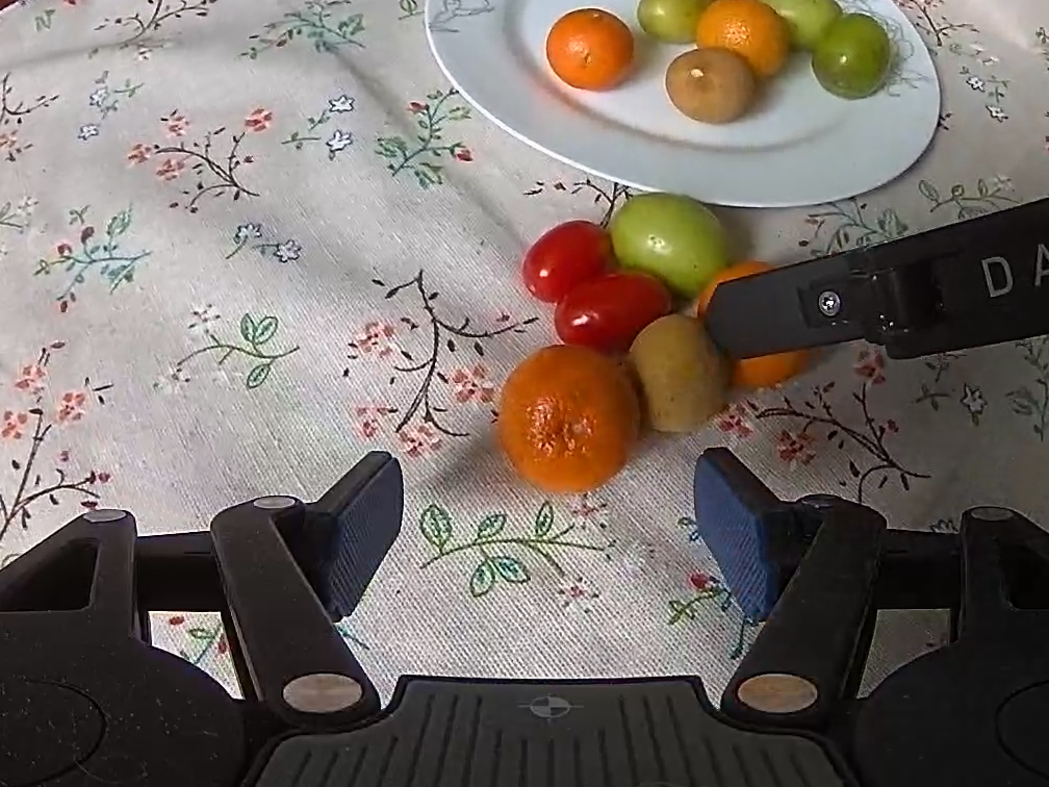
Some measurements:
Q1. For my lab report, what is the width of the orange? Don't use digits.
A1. three centimetres

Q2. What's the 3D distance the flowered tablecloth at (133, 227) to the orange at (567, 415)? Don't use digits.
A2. fifteen centimetres

